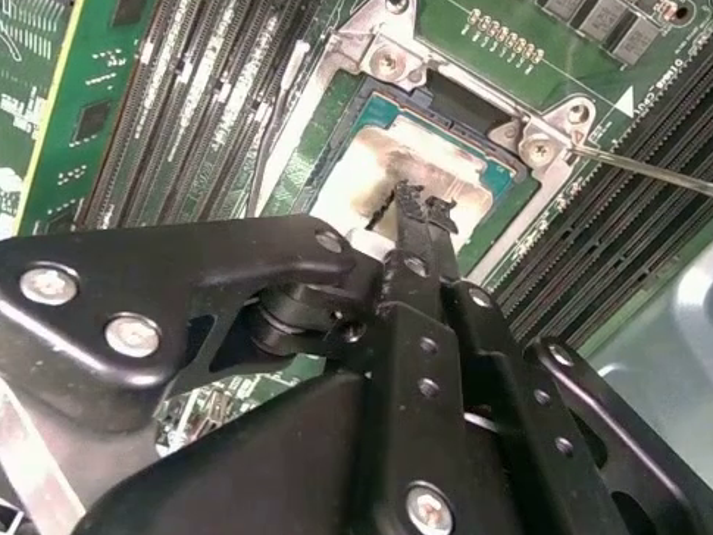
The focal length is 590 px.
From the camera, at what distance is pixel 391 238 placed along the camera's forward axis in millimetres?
150

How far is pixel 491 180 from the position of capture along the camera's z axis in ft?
0.520

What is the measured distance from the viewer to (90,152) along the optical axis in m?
0.149

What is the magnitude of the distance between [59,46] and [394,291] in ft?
0.358

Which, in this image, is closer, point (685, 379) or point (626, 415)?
point (626, 415)

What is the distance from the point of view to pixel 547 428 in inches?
3.43

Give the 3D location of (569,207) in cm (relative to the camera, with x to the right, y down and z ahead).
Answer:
(6.3, -1.7, 16.9)

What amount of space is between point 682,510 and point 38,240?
103 millimetres

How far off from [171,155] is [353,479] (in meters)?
0.120

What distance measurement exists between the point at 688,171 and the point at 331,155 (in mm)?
100

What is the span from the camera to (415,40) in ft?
0.468

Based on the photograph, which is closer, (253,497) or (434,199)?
(253,497)

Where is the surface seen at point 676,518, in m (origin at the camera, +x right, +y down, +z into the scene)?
(0.051, 0.040, 0.092)

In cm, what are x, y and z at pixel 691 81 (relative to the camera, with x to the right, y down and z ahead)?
(8.4, -4.7, 14.3)

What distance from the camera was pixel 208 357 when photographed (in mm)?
98

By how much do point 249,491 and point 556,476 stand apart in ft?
0.136

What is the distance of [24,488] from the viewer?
0.065 m

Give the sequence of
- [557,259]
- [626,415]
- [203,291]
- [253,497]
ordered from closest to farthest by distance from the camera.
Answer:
1. [253,497]
2. [203,291]
3. [626,415]
4. [557,259]

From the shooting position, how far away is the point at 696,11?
0.137 metres

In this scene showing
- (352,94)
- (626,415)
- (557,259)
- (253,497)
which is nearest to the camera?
(253,497)

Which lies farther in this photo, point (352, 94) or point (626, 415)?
point (352, 94)

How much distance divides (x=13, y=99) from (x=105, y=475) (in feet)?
0.433

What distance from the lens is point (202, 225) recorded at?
98 millimetres
